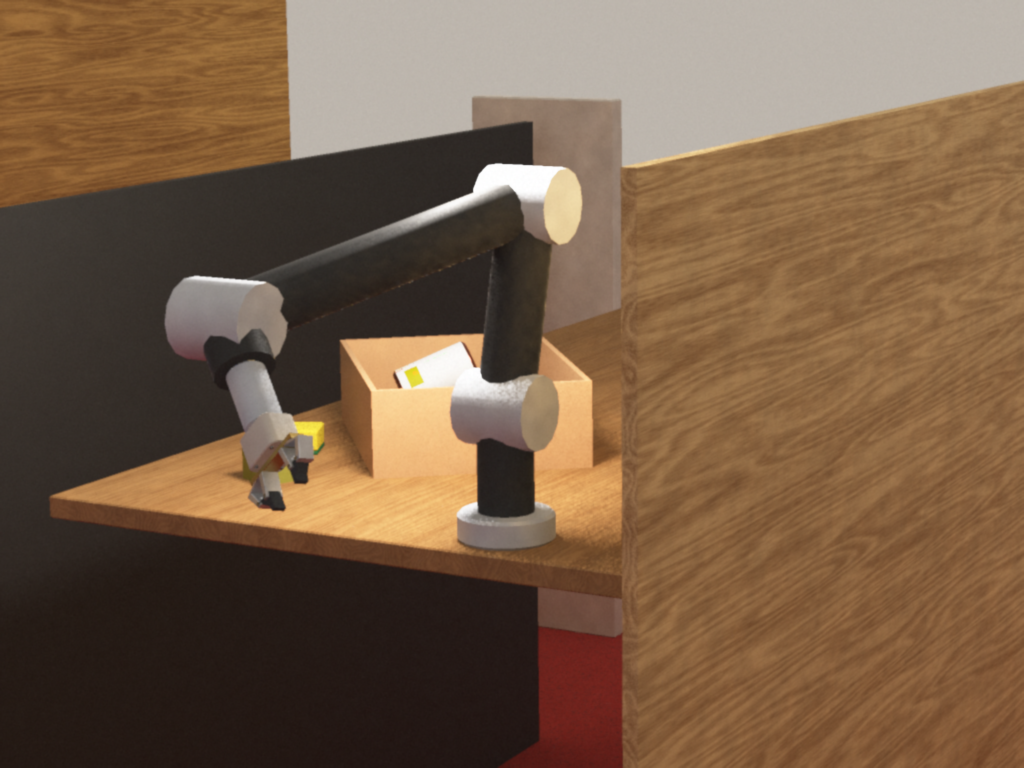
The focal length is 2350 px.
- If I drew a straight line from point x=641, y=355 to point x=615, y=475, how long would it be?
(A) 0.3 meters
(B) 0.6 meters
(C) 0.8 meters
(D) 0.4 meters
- (B) 0.6 meters
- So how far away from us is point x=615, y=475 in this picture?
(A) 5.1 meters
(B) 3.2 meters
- (B) 3.2 meters
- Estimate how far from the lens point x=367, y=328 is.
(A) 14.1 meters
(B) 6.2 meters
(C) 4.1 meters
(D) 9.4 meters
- (C) 4.1 meters
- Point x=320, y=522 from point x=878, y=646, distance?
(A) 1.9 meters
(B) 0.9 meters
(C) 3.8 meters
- (B) 0.9 meters
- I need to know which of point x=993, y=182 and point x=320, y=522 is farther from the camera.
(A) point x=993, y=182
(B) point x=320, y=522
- (A) point x=993, y=182
